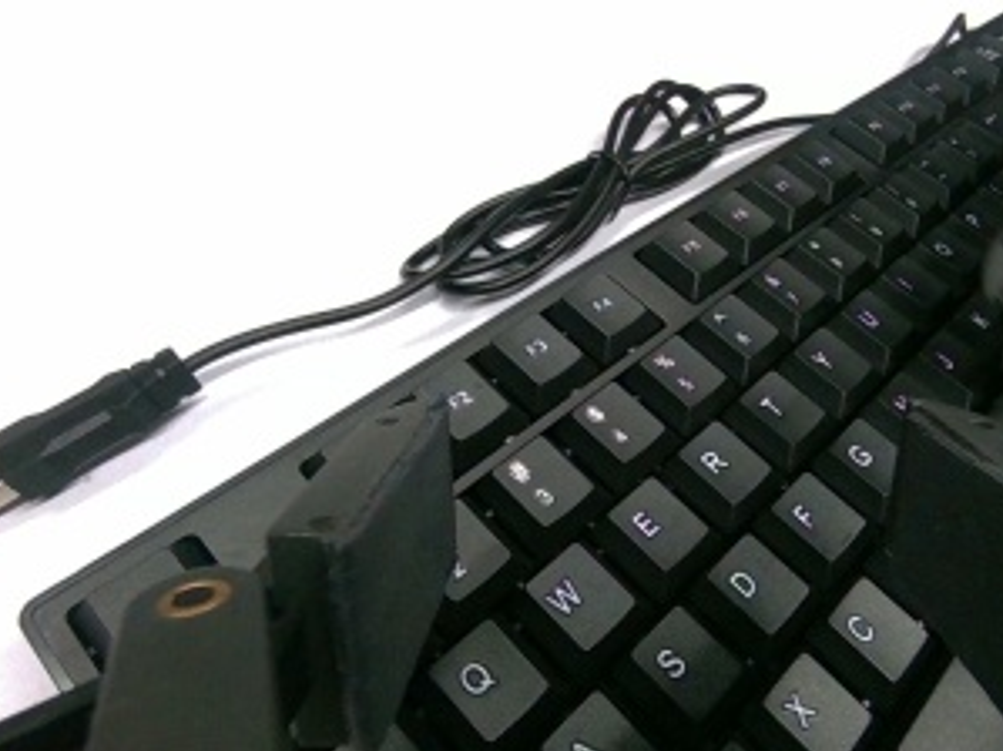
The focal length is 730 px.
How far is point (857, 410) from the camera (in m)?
0.152
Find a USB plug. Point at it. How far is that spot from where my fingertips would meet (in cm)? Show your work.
Where the fingertips would meet: pixel (676, 443), depth ≈ 11.2 cm
USB plug: pixel (68, 437), depth ≈ 12.9 cm
Forward = object depth - fingertip depth = 12.9 - 11.2 = 1.7 cm
Right of the fingertips ≈ -10.7 cm
Down from the fingertips ≈ 0.0 cm
Total distance = √(forward² + right² + down²) = √(1.7² + (-10.7)² + 0.0²) = 10.8 cm
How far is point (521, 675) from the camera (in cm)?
10.7
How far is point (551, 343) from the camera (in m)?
0.143
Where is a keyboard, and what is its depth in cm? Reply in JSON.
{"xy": [682, 655], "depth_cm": 11.2}
